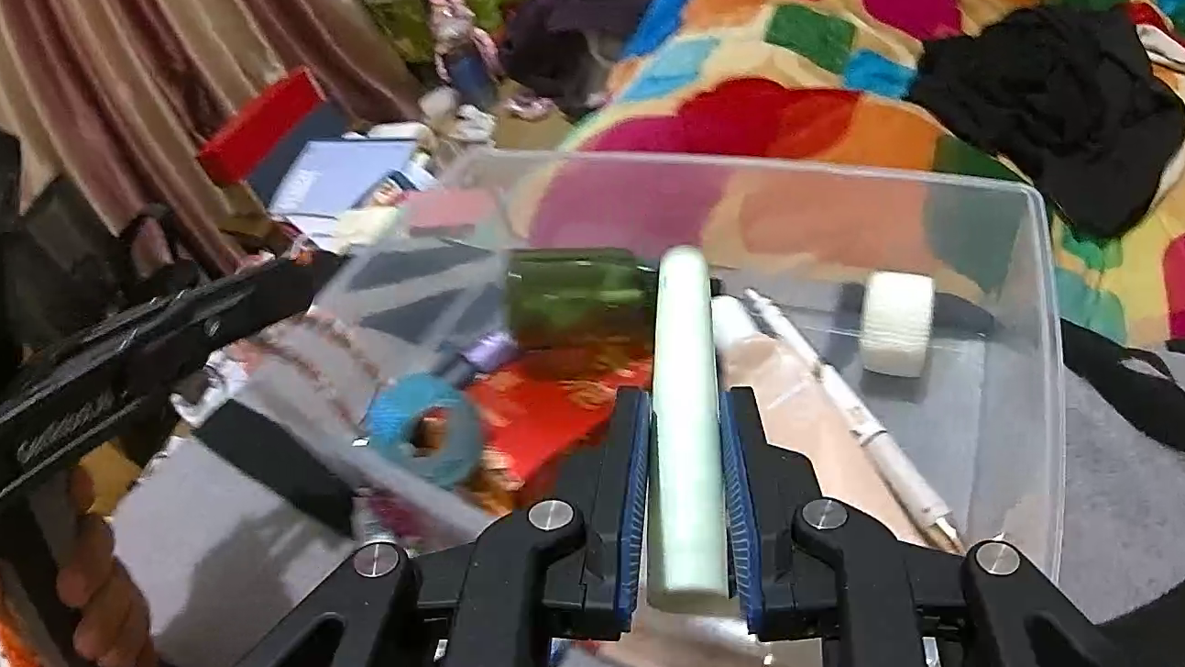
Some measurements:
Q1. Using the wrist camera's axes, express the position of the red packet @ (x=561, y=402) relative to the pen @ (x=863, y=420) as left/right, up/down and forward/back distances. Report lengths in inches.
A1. 4.4 inches to the left / 0.0 inches up / 1.1 inches forward

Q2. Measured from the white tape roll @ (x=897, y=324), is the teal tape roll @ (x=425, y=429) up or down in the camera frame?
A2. down

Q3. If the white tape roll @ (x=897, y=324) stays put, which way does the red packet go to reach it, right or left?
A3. right

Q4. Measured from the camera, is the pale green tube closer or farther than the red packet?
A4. closer

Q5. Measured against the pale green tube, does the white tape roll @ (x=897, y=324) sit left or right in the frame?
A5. right

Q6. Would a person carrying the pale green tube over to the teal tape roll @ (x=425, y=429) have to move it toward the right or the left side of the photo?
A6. left

